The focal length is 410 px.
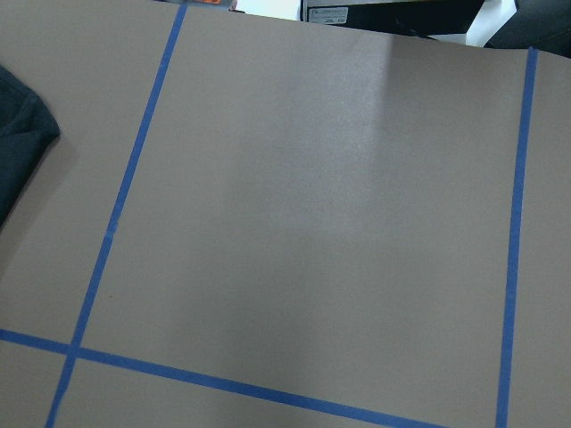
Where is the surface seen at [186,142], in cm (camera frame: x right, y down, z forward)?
(-10.8, -7.6, 44.7)

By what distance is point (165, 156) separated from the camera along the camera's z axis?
44.4 cm

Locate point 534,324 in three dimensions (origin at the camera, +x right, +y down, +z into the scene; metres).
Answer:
(0.233, 0.105, 0.386)

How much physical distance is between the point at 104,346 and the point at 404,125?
37.7 cm

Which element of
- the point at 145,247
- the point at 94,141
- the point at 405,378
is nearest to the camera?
the point at 405,378

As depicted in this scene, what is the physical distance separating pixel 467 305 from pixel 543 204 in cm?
13.1

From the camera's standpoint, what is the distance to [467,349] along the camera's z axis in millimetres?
383

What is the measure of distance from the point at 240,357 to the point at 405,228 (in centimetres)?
20.4

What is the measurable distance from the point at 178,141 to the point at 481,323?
35.6 centimetres

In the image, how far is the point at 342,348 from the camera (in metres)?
0.388

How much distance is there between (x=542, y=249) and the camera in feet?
1.323

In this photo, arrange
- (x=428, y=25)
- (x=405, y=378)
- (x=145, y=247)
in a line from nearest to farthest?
(x=405, y=378) → (x=145, y=247) → (x=428, y=25)

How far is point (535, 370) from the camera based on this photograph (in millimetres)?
376

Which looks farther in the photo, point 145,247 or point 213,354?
point 145,247

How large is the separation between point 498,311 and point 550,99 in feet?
0.776

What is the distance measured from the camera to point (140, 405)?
38.2 cm

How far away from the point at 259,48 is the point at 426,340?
35.8 cm

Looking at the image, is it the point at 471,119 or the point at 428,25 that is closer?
the point at 471,119

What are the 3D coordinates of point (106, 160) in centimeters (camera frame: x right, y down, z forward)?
(-19.5, -5.7, 44.6)

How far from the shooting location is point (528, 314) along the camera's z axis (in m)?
0.389

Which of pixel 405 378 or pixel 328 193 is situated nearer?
pixel 405 378

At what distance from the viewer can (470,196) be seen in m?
0.419

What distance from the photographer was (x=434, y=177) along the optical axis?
1.397ft
